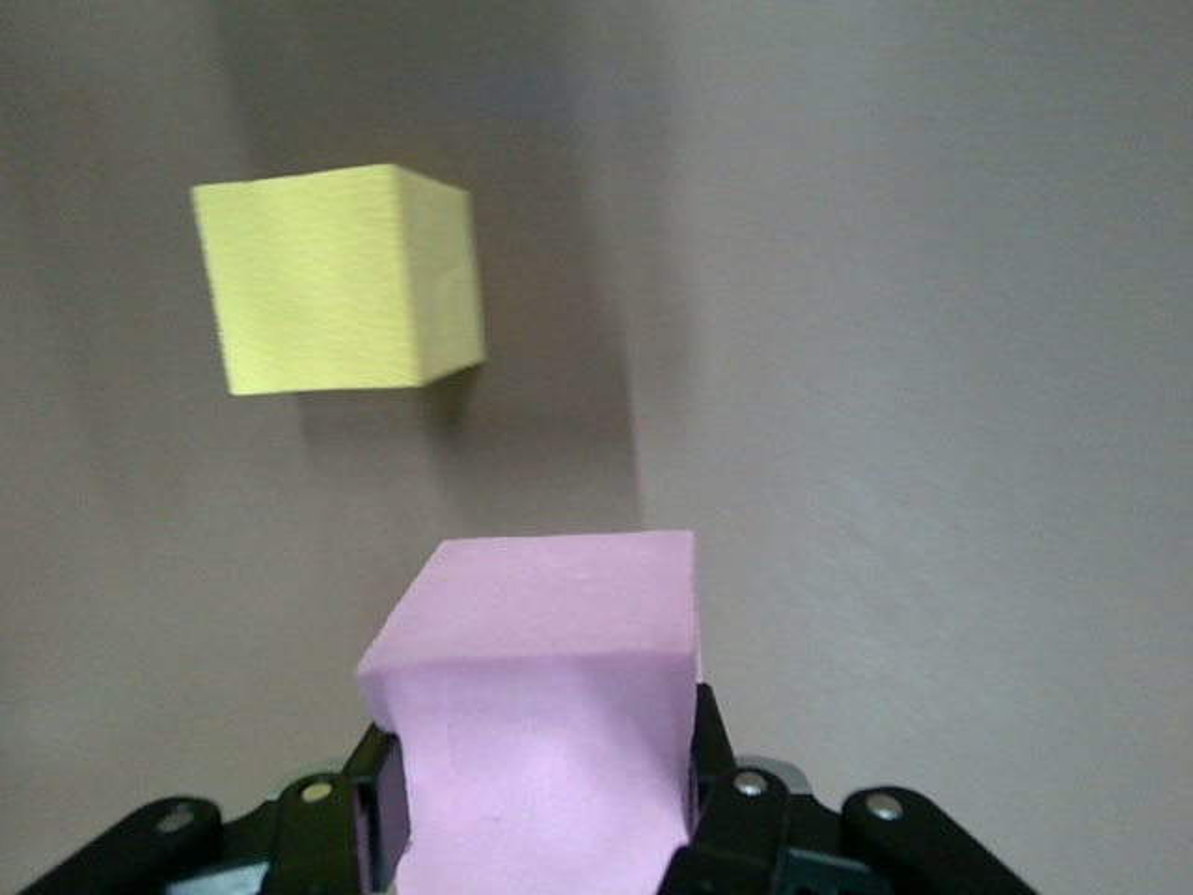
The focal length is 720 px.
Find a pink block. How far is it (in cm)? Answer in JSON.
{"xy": [528, 670], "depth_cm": 12.5}
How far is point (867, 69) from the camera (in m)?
0.220
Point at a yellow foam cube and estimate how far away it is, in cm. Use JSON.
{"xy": [342, 271], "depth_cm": 19.0}
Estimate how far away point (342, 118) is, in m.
0.246
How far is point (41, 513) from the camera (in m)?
0.303
